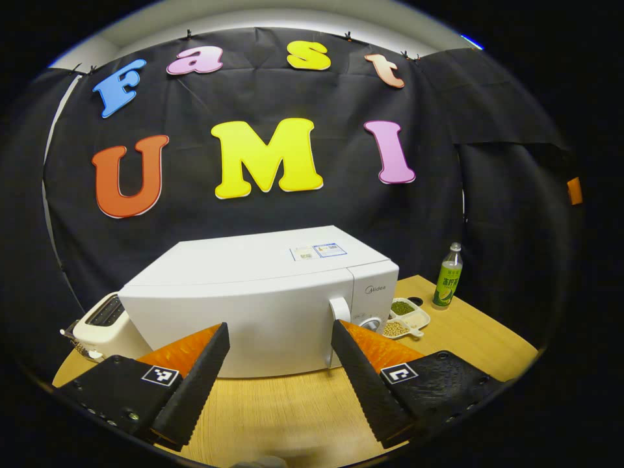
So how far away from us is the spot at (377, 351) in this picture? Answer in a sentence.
Seen from the camera, the spot at (377, 351) lies at a depth of 10.0 cm.

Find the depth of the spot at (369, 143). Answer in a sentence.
The estimated depth of the spot at (369, 143) from the camera is 68.7 cm.

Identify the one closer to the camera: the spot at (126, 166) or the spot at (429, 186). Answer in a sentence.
Of the two, the spot at (126, 166) and the spot at (429, 186), the one nearest the camera is the spot at (126, 166).

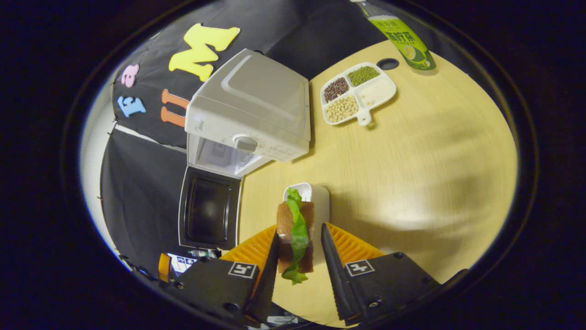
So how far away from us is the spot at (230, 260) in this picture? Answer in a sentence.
Seen from the camera, the spot at (230, 260) lies at a depth of 7.4 cm.

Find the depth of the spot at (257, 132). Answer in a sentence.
The estimated depth of the spot at (257, 132) from the camera is 22.7 cm.

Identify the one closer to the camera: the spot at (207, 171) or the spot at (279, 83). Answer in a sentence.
Of the two, the spot at (207, 171) and the spot at (279, 83), the one nearest the camera is the spot at (279, 83).

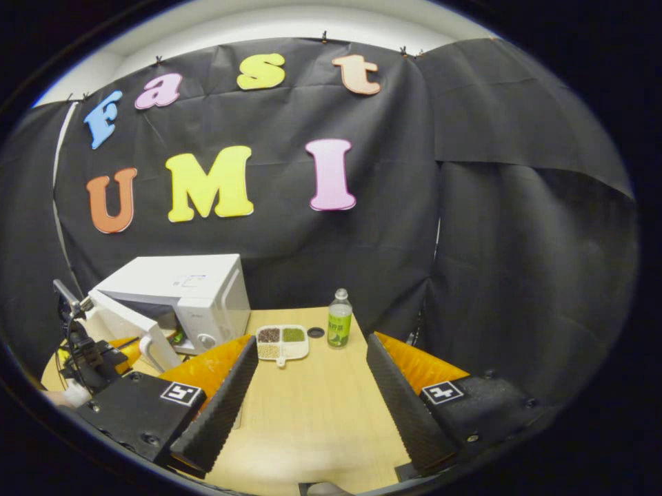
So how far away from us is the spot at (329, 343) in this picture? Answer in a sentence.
Seen from the camera, the spot at (329, 343) lies at a depth of 58.9 cm.

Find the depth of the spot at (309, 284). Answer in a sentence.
The estimated depth of the spot at (309, 284) from the camera is 87.9 cm.

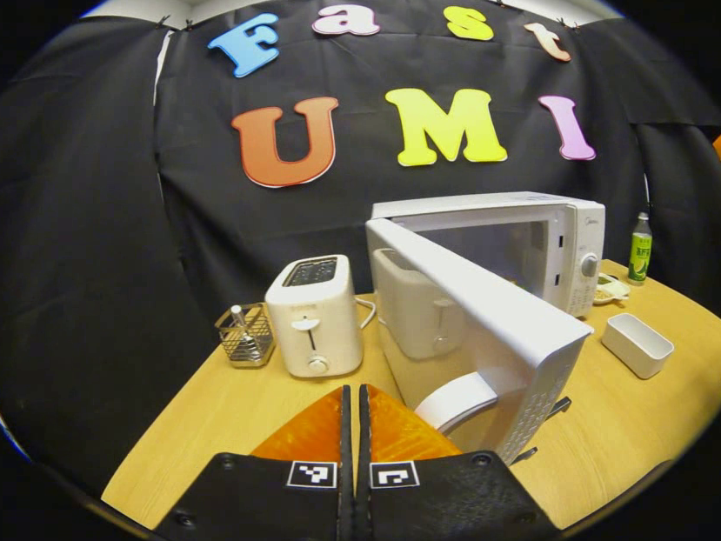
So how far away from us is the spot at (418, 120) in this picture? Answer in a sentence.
Seen from the camera, the spot at (418, 120) lies at a depth of 69.4 cm.

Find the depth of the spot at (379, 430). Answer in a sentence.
The estimated depth of the spot at (379, 430) from the camera is 9.4 cm.

